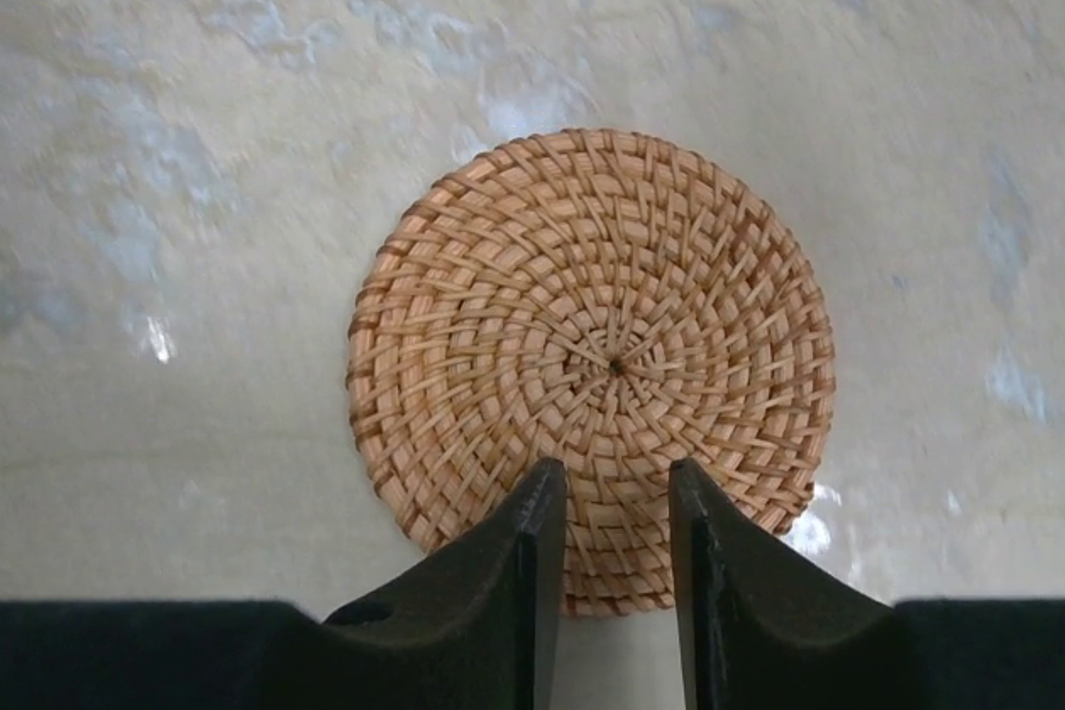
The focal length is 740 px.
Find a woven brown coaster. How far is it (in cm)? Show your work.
Pixel: (593, 324)
Edge pixels: (373, 267), (815, 465)
Size in pixels = √((815 - 373)² + (465 - 267)²) = 484 px
Actual size ≈ 10.4 cm
Distance = focal length × actual size / size in pixels = 740 × 10.4 / 484 = 15.9 cm
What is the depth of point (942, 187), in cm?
18.4
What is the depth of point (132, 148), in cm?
15.2
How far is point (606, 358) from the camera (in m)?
0.16
